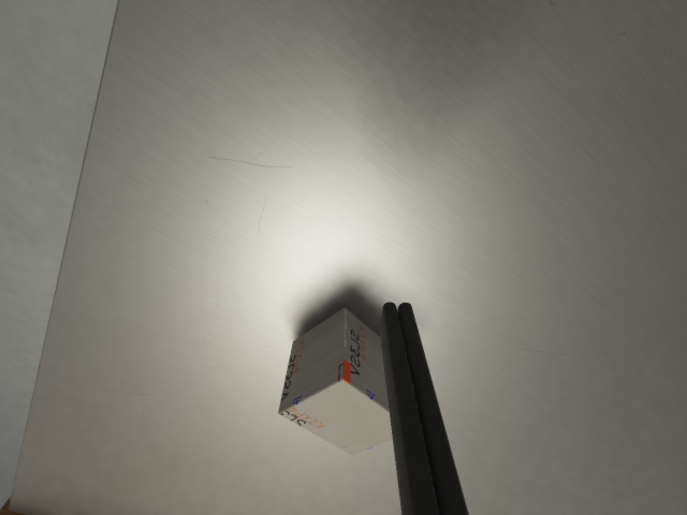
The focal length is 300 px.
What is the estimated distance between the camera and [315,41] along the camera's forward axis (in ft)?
0.529

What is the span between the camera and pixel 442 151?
19.1 centimetres

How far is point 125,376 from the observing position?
0.323m

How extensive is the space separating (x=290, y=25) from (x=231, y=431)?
425mm

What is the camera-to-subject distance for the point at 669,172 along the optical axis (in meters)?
0.195

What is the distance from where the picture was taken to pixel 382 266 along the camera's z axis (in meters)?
0.239

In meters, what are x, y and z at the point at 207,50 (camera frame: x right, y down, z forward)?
(-0.074, -0.113, 0.164)

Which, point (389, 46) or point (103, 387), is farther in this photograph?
point (103, 387)

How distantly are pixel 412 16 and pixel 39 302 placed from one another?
1856 mm

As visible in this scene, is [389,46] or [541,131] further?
[541,131]

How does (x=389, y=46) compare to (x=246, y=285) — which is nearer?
(x=389, y=46)

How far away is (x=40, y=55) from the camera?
0.838 m

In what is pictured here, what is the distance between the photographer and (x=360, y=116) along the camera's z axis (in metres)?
0.181

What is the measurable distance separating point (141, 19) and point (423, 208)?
19.4 cm

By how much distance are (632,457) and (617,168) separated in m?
0.432

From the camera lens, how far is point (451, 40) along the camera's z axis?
0.160 m

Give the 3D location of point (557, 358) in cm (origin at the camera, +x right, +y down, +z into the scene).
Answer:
(21.0, 9.9, 29.5)

